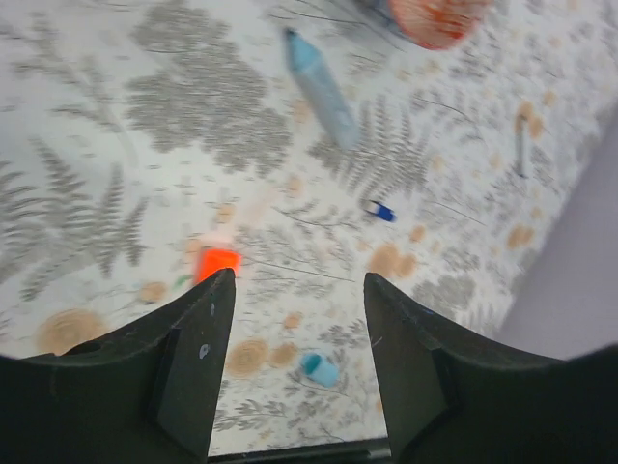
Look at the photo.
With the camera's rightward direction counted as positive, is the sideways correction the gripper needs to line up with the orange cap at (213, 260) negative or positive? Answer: Negative
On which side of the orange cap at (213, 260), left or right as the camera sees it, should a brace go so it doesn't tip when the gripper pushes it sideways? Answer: Left
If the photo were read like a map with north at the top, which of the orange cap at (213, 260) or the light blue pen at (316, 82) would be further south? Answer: The orange cap
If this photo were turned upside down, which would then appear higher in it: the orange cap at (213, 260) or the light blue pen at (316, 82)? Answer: The orange cap
